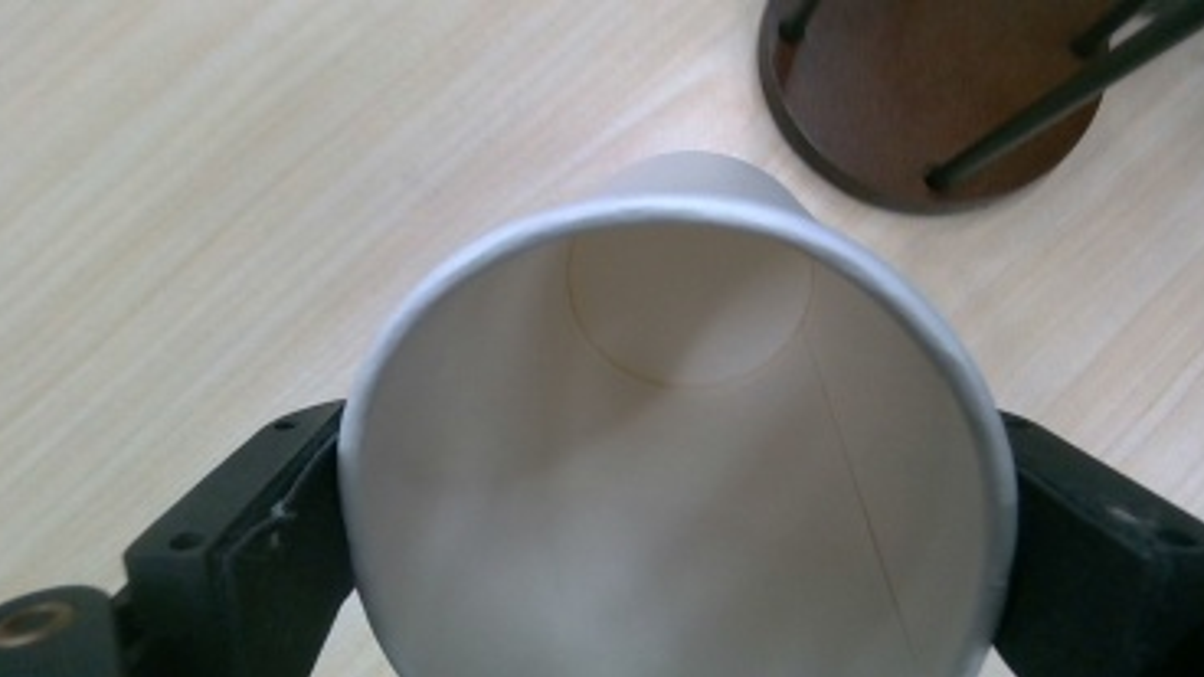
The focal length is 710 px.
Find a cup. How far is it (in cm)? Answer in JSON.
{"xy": [682, 479], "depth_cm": 14.1}
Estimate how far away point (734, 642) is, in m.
0.102
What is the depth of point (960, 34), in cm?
21.9
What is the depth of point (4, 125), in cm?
23.3
